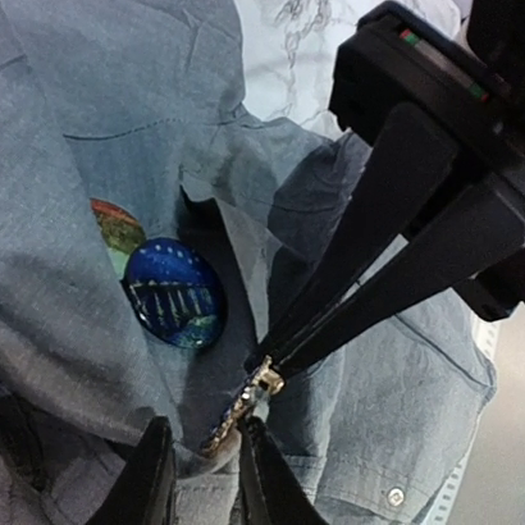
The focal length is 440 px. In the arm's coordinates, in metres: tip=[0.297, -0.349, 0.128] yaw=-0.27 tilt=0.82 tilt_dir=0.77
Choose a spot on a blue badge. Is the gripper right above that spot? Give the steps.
Blue badge: at (174, 287)
Going straight down, the gripper lands at: (208, 436)
Offset right in the picture ≈ 0.013 m, after correcting for the viewing angle (in raw pixels, the point is left of the landing spot)
Offset up in the picture ≈ 0.040 m
Picture right, in the arm's axes = (cos(yaw), sin(yaw)) = (cos(-0.27), sin(-0.27)) = (0.964, -0.267)
Picture up, in the arm's axes = (-sin(yaw), cos(yaw)) = (0.267, 0.964)
Move = offset right × picture right + offset up × picture up = 0.013 × (0.964, -0.267) + 0.040 × (0.267, 0.964) = (0.023, 0.035) m
Goal = tip + move = (0.297, -0.349) + (0.023, 0.035) = (0.320, -0.314) m
Length of the move = √(0.023² + 0.035²) = 0.042 m
Lined up (within 0.02 m)? 0.042 ≥ 0.02, so no
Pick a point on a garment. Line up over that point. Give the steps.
Garment: at (77, 80)
Going straight down, the gripper lands at: (208, 436)
Offset right in the picture ≈ -0.020 m
Offset up in the picture ≈ 0.143 m
Picture right, in the arm's axes = (cos(yaw), sin(yaw)) = (cos(-0.27), sin(-0.27)) = (0.964, -0.267)
Picture up, in the arm's axes = (-sin(yaw), cos(yaw)) = (0.267, 0.964)
Move = offset right × picture right + offset up × picture up = -0.020 × (0.964, -0.267) + 0.143 × (0.267, 0.964) = (0.019, 0.143) m
Goal = tip + move = (0.297, -0.349) + (0.019, 0.143) = (0.316, -0.206) m
Length of the move = √(0.019² + 0.143²) = 0.144 m
Lined up before moving (within 0.02 m)? 0.144 ≥ 0.02, so no
